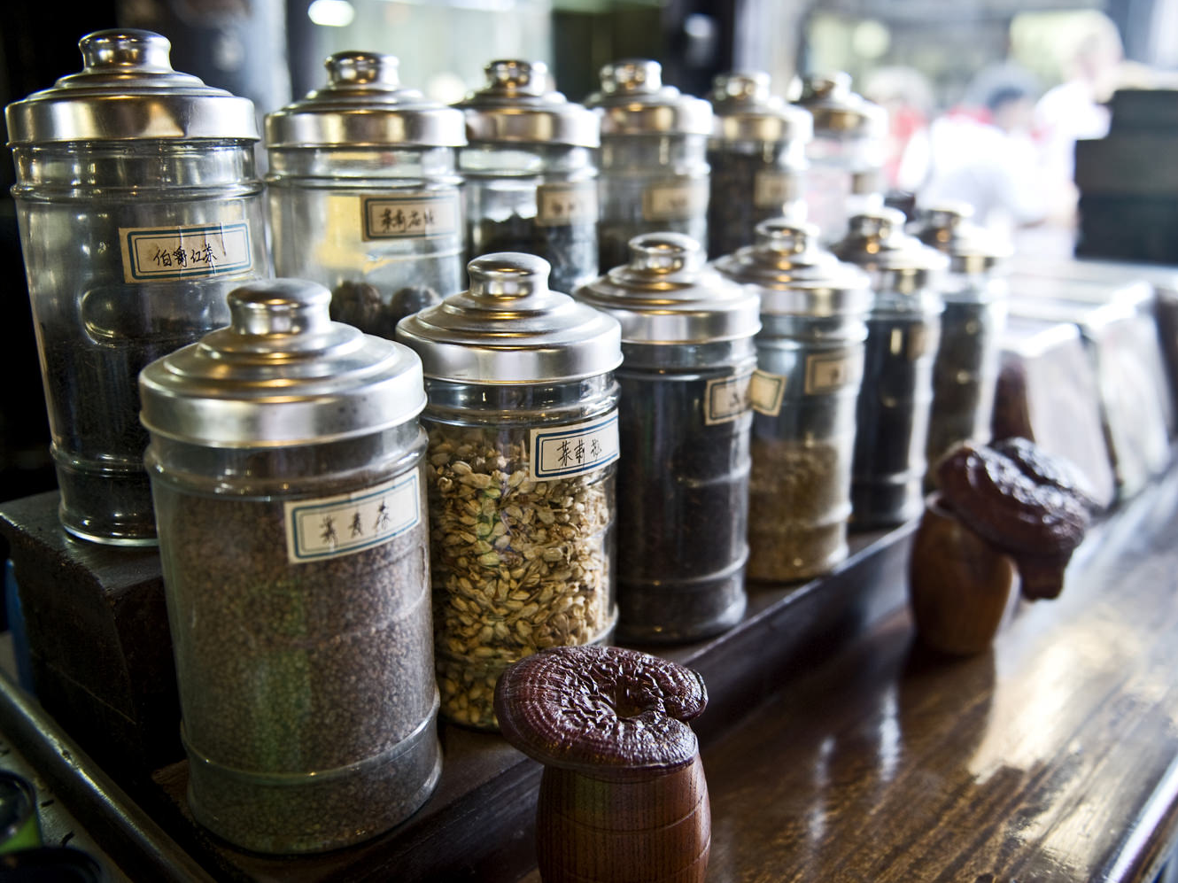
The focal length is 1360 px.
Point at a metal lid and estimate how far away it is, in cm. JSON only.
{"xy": [282, 376], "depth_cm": 55.8}
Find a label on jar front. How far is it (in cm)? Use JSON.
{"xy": [352, 519], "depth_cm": 58.4}
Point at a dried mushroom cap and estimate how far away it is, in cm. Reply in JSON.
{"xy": [601, 708], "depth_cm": 62.1}
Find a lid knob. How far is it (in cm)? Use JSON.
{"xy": [279, 306], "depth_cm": 56.4}
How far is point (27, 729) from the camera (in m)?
0.776
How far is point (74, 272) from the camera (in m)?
0.664
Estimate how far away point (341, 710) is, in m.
0.617
